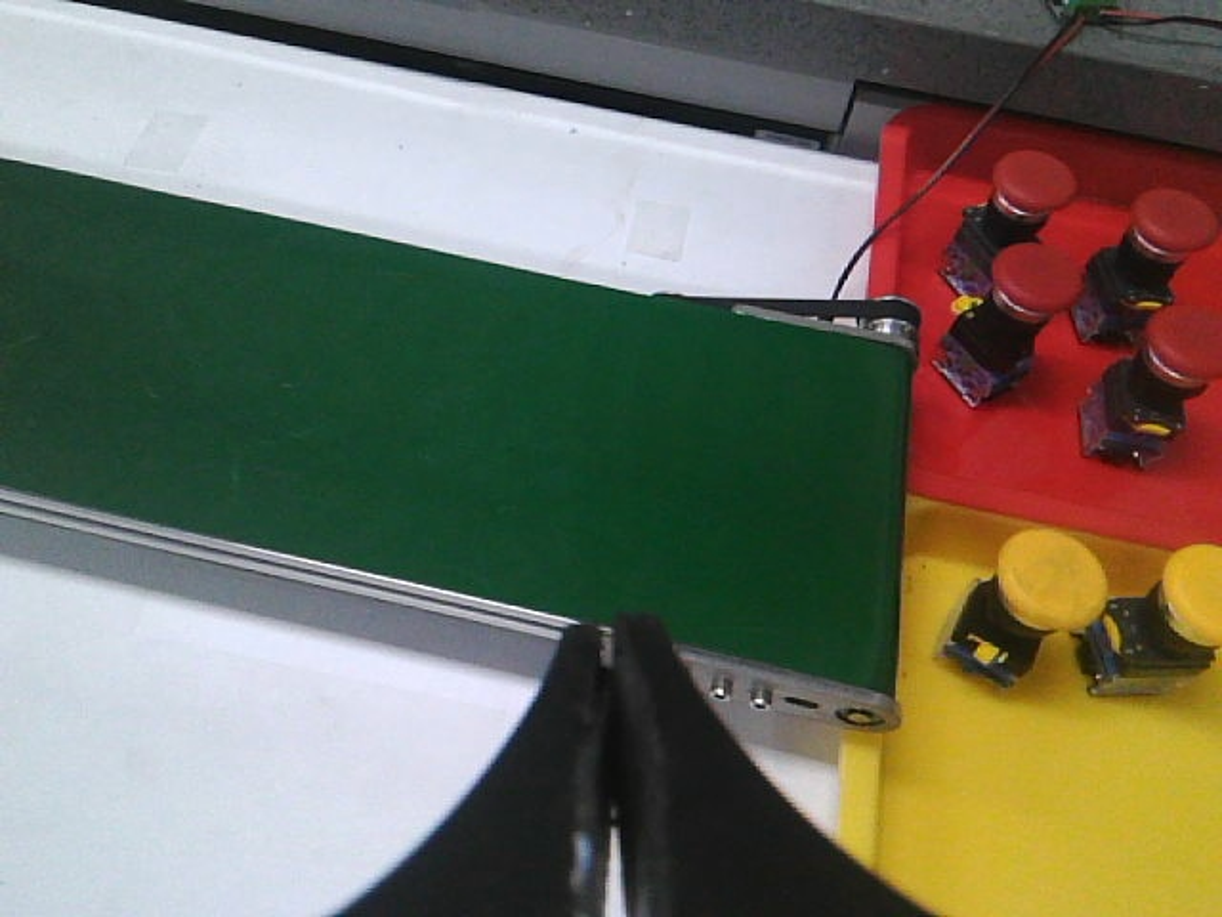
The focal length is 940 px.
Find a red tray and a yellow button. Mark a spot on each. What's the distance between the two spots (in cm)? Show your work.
Red tray: at (1007, 457), depth ≈ 44.4 cm
Yellow button: at (1051, 577), depth ≈ 32.8 cm
Difference in the image plane ≈ 5.2 cm
Depth difference = 44.4 - 32.8 = 11.6 cm
Distance = √(difference in the image plane² + depth difference²) = √(5.2² + 11.6²) = 12.7 cm
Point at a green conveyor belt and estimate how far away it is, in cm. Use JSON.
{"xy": [478, 428], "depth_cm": 35.9}
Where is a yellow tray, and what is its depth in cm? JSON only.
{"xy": [1041, 797], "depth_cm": 36.3}
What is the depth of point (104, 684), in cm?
36.8
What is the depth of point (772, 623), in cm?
32.4
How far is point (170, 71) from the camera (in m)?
0.56
